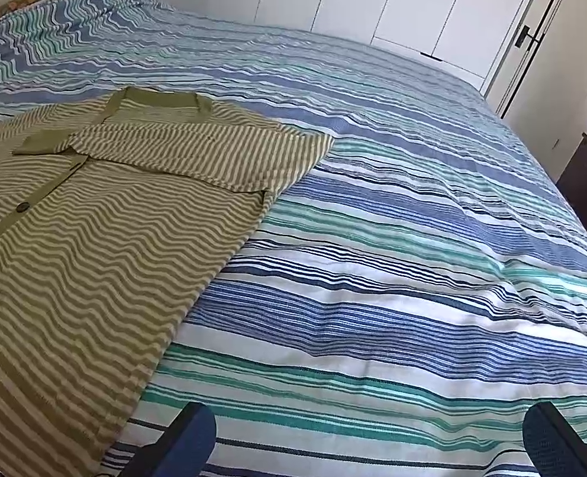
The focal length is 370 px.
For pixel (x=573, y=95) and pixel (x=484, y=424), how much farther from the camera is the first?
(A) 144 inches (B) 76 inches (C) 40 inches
B
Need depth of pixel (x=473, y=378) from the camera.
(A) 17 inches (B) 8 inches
B
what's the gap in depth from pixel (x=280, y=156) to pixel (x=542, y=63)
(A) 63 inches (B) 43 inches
A
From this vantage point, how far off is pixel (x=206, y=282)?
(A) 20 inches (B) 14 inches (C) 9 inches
C
